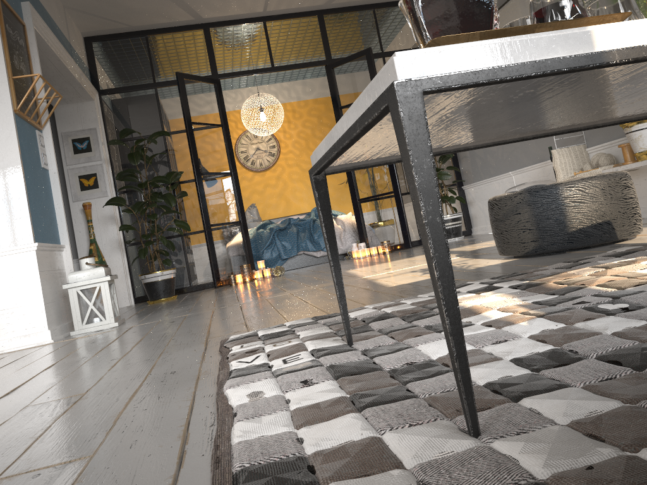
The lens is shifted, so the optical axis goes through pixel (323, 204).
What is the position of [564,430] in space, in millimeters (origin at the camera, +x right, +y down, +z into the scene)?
(283, 265, 656)

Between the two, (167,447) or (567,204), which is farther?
(567,204)

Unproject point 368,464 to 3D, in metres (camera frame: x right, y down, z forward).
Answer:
(0.05, 0.31, 0.66)

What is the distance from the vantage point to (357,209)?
652 centimetres

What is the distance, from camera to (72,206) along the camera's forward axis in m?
5.87

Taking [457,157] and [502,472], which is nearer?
[502,472]

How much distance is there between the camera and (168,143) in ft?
20.5

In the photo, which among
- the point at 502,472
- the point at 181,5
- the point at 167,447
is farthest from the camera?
the point at 181,5

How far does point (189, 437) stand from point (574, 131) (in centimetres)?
124

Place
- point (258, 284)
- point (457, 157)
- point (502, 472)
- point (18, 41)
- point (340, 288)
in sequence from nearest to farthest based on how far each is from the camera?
1. point (502, 472)
2. point (340, 288)
3. point (18, 41)
4. point (258, 284)
5. point (457, 157)

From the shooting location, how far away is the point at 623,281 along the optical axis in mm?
1513

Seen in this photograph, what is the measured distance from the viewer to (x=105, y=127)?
614 cm

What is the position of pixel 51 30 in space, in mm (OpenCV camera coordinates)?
(-2309, -1475, 4746)

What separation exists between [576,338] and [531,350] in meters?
0.09

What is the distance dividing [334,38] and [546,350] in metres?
6.13

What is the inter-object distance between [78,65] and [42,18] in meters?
1.07

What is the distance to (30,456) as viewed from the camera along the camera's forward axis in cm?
103

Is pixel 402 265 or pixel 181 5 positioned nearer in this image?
pixel 402 265

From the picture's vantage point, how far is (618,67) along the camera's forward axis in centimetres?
84

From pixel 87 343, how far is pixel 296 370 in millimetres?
2028

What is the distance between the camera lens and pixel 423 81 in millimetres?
707

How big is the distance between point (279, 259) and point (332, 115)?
11.4ft

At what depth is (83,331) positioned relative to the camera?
3.49 meters
